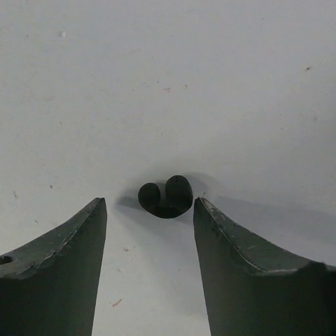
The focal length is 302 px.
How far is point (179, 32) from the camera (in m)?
0.134
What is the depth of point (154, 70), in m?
0.139
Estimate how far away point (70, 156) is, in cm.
15.0
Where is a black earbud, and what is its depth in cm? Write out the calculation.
Pixel: (170, 197)
Endpoints: (141, 205), (192, 191)
Span in pixels = √((192 - 141)² + (205 - 191)²) = 53 px
Real span ≈ 2.7 cm
Distance = focal length · real span / span in pixels = 302 · 2.7 / 53 = 15.4 cm
